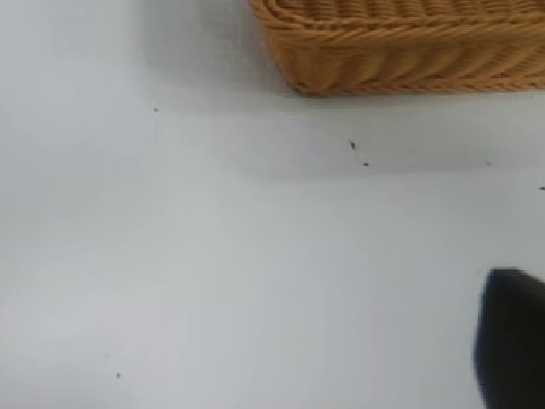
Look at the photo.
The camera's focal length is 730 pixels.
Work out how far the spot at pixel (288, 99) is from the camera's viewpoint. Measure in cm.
~41.7 centimetres

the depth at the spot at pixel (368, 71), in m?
~0.389 metres

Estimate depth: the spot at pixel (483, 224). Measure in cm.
~38.3 centimetres

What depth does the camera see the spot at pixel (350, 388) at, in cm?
~32.8 centimetres

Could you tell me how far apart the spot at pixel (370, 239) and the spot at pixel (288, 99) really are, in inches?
~3.9 inches

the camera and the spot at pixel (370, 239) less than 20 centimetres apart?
nope

